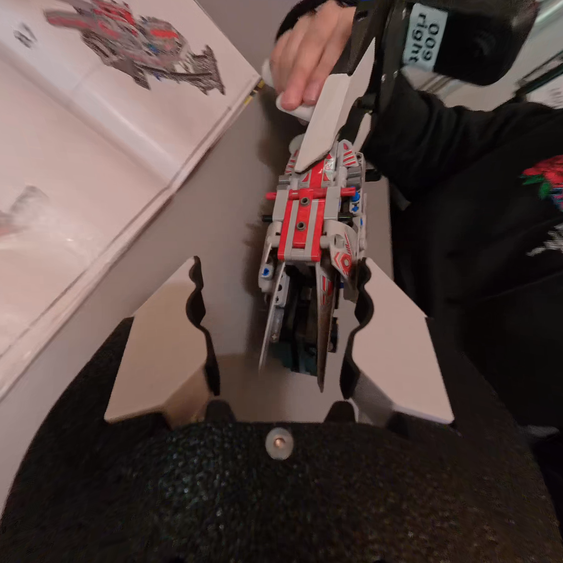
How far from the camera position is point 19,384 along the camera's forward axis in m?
0.107

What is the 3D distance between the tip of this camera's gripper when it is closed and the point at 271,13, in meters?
0.355

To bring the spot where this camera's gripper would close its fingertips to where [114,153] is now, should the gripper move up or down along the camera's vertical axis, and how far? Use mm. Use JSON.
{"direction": "up", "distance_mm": 65}

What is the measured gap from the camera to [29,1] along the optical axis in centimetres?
12.6

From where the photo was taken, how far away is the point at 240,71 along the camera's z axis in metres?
0.242

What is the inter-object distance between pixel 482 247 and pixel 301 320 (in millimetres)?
288

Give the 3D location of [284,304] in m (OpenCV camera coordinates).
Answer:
(0.002, 0.014, 0.145)

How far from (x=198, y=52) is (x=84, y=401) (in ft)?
0.927

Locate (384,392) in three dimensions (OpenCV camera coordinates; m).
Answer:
(0.028, 0.030, 0.064)

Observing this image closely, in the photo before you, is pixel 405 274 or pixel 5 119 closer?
pixel 5 119

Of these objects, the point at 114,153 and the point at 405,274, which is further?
the point at 405,274

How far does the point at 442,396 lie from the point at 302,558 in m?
0.049

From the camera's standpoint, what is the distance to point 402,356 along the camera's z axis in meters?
0.074

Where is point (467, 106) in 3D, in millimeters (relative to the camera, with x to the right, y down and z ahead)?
(2212, -2083, 2804)

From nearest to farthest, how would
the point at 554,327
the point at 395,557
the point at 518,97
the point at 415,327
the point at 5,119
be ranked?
the point at 395,557 < the point at 415,327 < the point at 5,119 < the point at 554,327 < the point at 518,97

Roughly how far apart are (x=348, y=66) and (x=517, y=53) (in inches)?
4.74

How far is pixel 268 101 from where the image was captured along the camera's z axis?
0.851ft

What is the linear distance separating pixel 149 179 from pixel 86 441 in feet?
0.500

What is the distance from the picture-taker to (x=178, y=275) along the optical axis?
0.112m

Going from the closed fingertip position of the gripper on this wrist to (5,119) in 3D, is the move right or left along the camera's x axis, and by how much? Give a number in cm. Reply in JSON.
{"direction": "left", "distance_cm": 13.9}

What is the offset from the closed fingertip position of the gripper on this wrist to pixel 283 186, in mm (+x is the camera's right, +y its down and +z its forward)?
(2, -54, 19)

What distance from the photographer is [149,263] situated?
152 millimetres

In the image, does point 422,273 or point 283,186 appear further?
point 422,273

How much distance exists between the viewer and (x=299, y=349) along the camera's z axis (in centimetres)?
14.9

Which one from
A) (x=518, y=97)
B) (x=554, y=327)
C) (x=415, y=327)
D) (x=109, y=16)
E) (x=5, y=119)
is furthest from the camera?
(x=518, y=97)

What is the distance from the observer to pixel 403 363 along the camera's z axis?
7.2 centimetres

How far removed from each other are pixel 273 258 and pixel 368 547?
0.124 metres
